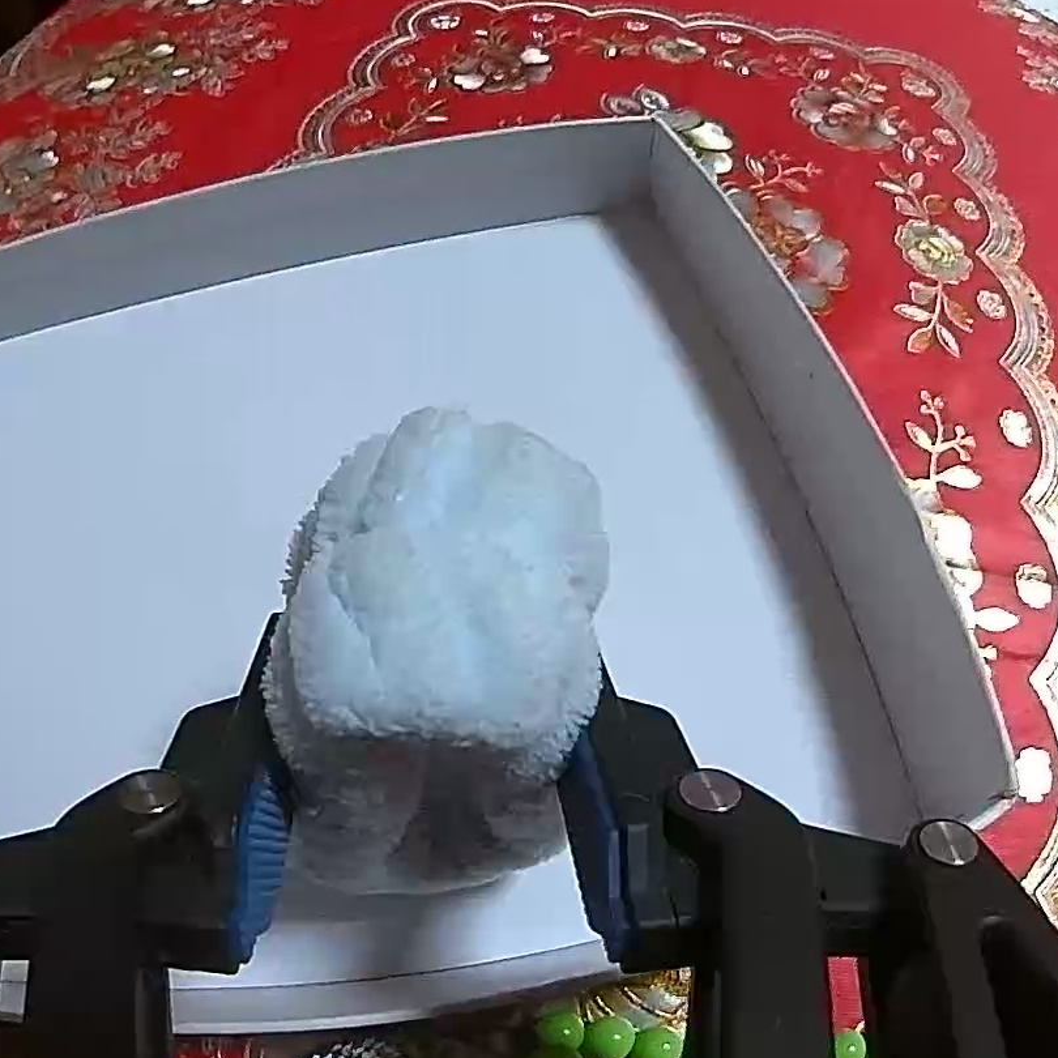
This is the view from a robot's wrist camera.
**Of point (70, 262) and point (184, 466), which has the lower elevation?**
point (184, 466)

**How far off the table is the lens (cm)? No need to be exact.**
16cm

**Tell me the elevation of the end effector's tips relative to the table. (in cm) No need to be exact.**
4cm

